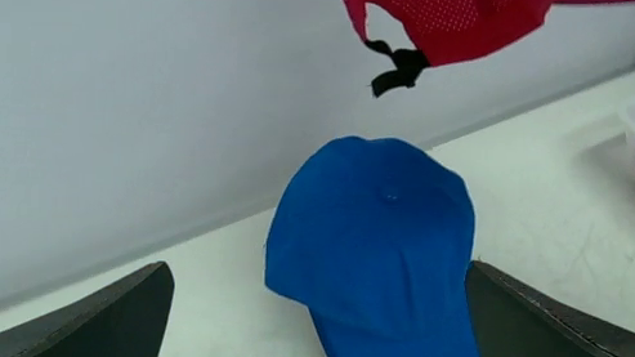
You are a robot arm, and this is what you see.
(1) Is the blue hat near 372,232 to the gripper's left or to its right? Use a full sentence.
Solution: Aligning the TCP with the blue hat near 372,232 requires a shift to the right.
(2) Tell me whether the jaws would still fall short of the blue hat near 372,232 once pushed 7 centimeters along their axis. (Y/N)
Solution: Y
